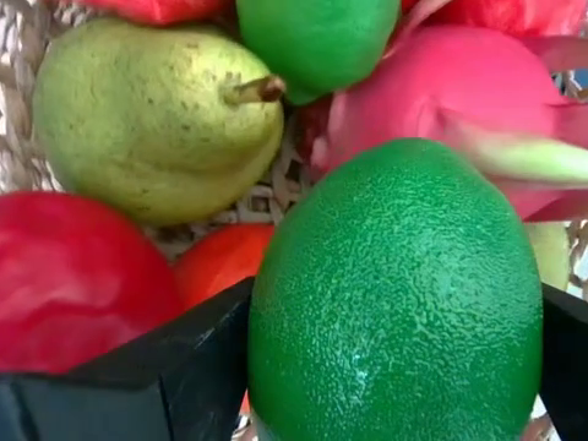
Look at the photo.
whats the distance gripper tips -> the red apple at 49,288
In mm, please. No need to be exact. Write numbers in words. eighty-three millimetres
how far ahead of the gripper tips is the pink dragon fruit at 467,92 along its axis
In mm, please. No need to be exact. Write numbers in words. twenty-seven millimetres
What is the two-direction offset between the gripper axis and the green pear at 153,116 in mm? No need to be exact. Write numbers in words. left by sixty-three millimetres and up by forty-five millimetres
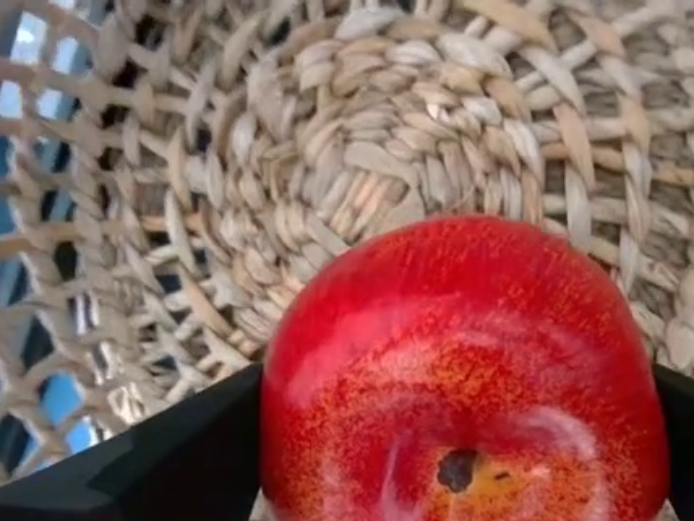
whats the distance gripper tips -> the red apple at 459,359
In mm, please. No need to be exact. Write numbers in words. thirty-five millimetres
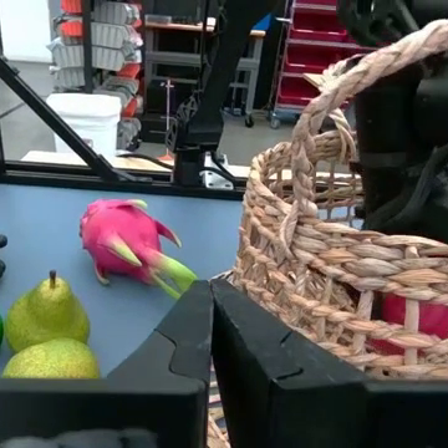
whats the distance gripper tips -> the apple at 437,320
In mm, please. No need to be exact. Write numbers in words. one hundred fifty-seven millimetres
